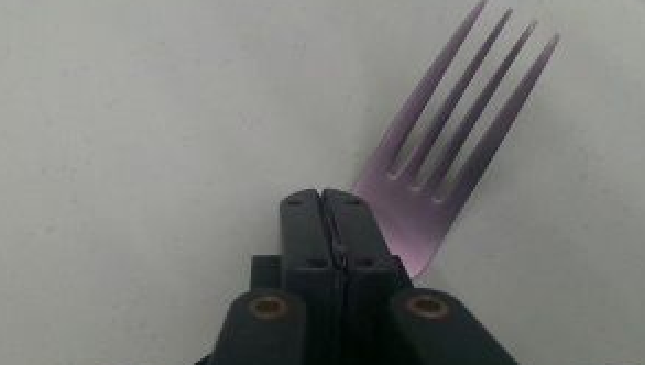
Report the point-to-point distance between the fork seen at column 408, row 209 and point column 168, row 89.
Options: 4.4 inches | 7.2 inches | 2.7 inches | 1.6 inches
2.7 inches

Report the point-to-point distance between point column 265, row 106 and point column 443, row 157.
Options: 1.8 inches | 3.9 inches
1.8 inches

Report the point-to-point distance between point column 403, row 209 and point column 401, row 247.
0.3 inches

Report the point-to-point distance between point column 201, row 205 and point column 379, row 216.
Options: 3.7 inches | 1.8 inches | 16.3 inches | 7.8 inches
1.8 inches

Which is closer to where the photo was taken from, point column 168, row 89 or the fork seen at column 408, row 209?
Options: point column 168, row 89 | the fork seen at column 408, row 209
the fork seen at column 408, row 209

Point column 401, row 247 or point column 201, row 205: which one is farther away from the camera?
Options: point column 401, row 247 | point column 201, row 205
point column 201, row 205

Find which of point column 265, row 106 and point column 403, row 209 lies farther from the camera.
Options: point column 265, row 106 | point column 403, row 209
point column 265, row 106

